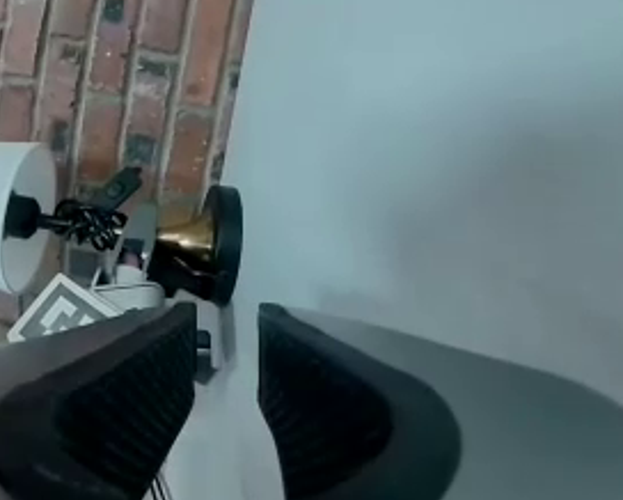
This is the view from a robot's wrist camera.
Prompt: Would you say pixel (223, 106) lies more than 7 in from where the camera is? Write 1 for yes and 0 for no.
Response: 1

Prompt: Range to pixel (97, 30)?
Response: 30.7 cm

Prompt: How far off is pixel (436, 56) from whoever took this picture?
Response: 11.9 cm

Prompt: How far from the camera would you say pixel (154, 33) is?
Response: 33.7 cm

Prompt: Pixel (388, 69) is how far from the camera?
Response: 14.5 cm

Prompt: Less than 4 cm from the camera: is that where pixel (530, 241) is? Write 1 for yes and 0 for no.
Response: 0

